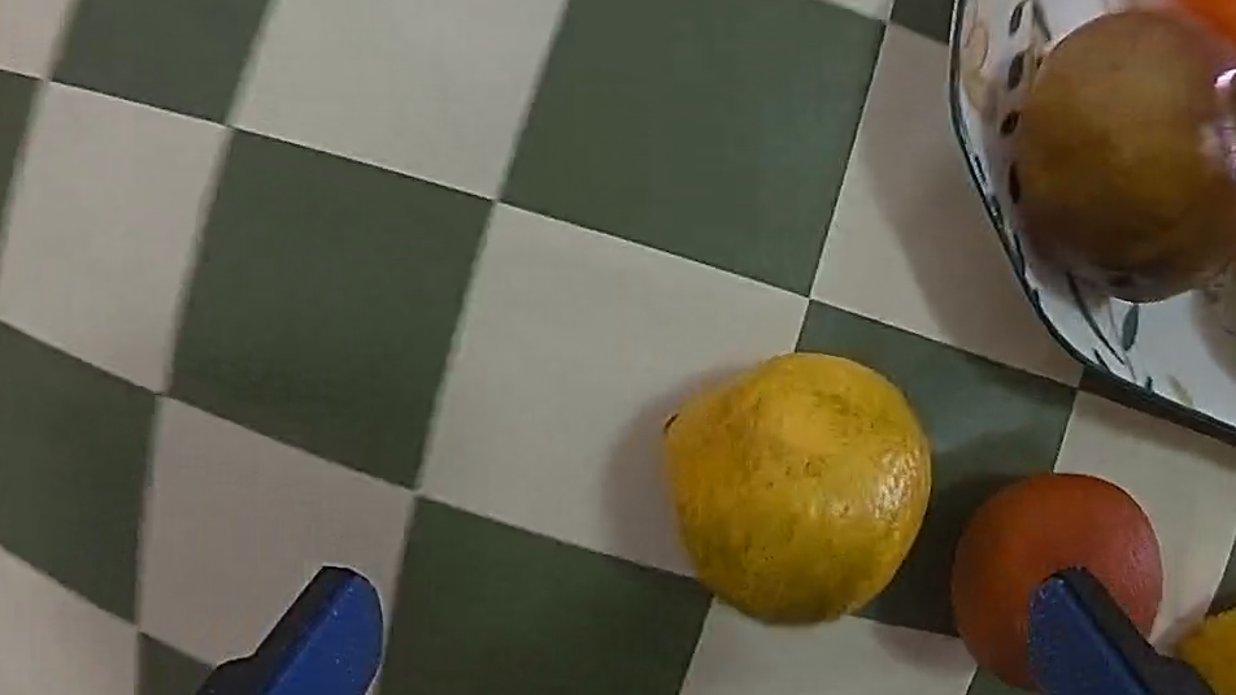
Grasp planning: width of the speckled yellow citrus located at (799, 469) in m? 0.05m
